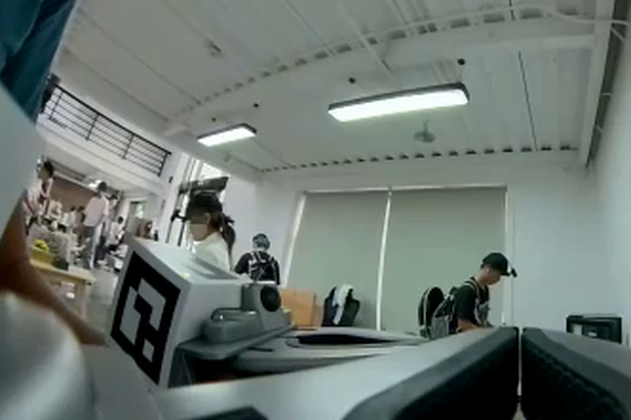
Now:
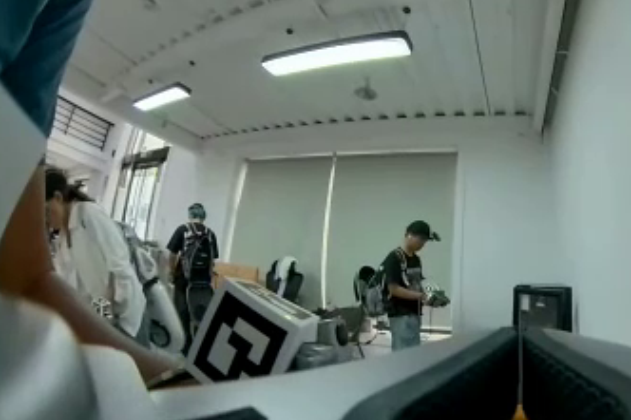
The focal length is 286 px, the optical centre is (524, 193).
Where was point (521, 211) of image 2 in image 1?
[569, 243]
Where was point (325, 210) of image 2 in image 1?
[381, 240]
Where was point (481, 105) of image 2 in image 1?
[529, 142]
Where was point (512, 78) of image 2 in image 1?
[559, 120]
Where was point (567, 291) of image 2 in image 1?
[617, 321]
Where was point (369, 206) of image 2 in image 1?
[423, 237]
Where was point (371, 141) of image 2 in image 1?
[425, 177]
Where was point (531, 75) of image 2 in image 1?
[575, 113]
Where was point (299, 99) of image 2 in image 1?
[360, 141]
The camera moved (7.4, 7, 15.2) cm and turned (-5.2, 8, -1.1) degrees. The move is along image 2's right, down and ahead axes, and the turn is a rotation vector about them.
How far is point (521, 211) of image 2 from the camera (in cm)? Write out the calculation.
Same point in image 1: (569, 243)
Lens distortion: small
With the camera's turn undone = (569, 243) rotated by (5.2, -8, 1.1) degrees = (528, 217)
Parallax in x = 528 - 521 = 7 px, too small to triangulate
Depth: about 292.3 cm
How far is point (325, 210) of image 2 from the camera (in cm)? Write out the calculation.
Same point in image 1: (381, 240)
Lens distortion: too large to triangulate
Depth: about 307.1 cm
